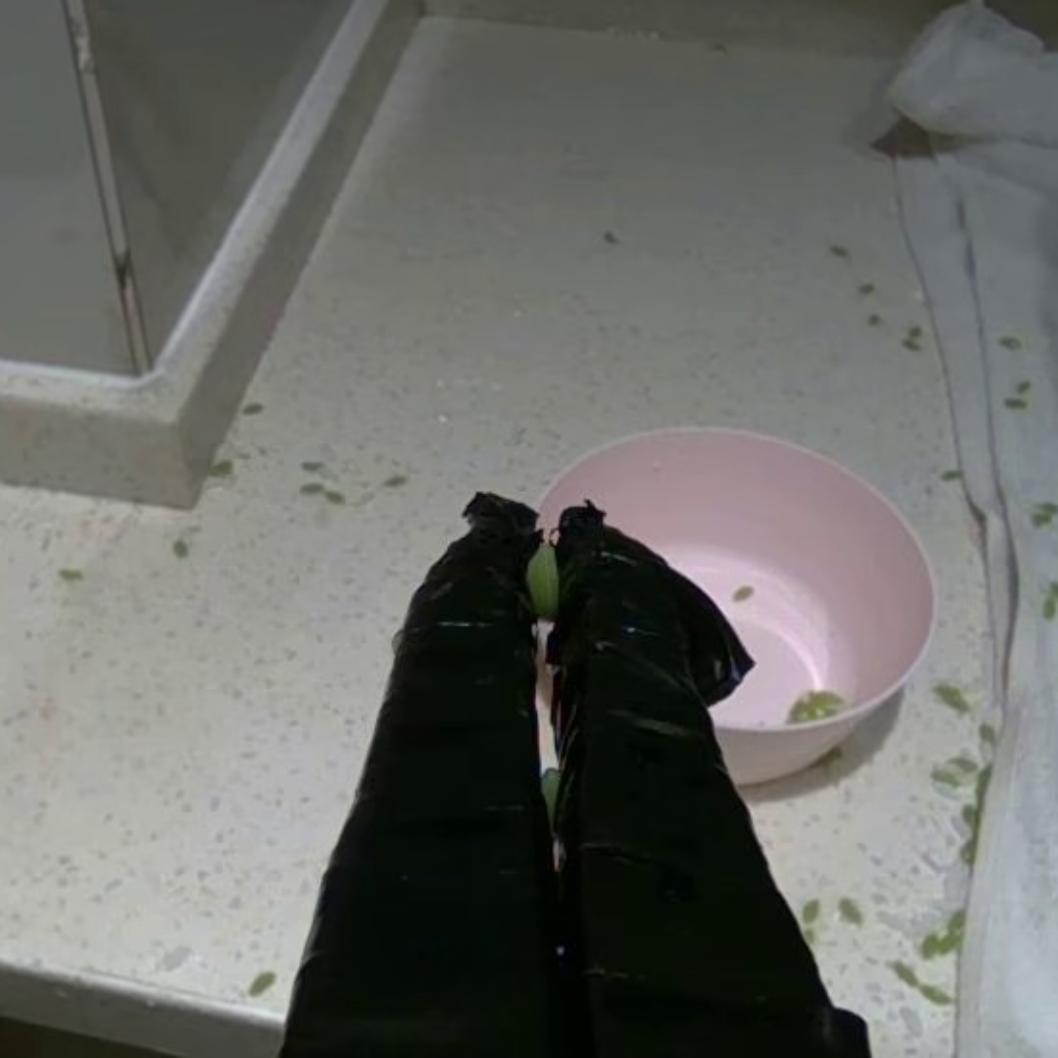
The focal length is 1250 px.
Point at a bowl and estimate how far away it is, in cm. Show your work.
Position in the image: (813, 548)
Edges: (656, 431), (868, 716)
Span in the image = sqrt((868 - 656)^2 + (716 - 431)^2) = 355 px
Physical span ≈ 11.4 cm
Distance from the camera = focal length * physical span / span in the image = 1250 * 11.4 / 355 = 40.1 cm
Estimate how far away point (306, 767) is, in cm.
37.7
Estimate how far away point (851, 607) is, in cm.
40.8
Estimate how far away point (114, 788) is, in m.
0.373
